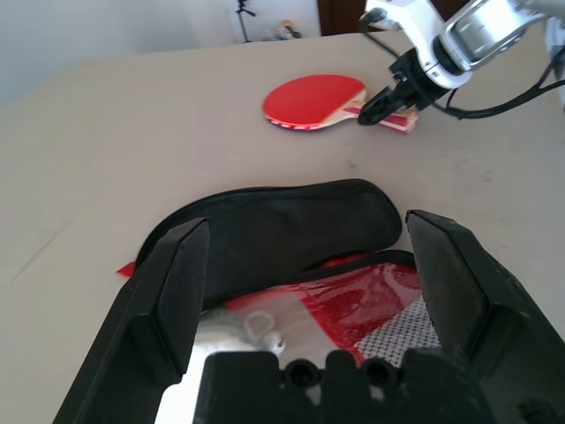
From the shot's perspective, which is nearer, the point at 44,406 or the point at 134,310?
the point at 134,310

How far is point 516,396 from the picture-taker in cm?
7.0

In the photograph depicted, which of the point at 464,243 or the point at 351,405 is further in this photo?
the point at 464,243

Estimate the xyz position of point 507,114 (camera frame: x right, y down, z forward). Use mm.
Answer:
(291, -130, 451)

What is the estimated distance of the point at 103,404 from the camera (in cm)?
6.4

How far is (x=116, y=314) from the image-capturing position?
0.252 feet

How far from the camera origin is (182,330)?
91 mm

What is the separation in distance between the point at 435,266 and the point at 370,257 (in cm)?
22.2

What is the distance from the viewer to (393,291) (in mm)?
291

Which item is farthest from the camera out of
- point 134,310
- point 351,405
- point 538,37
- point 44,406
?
point 538,37

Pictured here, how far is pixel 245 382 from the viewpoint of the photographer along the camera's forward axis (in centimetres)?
6.0

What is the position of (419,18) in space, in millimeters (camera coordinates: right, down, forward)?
(151, -216, 383)

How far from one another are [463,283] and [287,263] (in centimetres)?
26.1

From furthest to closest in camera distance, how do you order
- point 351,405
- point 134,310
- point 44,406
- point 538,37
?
1. point 538,37
2. point 44,406
3. point 134,310
4. point 351,405

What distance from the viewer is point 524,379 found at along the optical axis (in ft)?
0.22

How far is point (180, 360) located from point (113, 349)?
0.073ft

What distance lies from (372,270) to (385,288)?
0.02 meters

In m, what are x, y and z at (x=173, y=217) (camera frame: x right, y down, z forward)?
(-0.130, 0.005, 0.414)

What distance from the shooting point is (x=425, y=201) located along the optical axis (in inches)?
14.67

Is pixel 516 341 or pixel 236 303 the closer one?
pixel 516 341

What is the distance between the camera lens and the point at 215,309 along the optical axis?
0.32 metres

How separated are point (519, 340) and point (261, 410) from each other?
5.3 centimetres

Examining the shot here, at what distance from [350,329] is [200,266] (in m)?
0.20
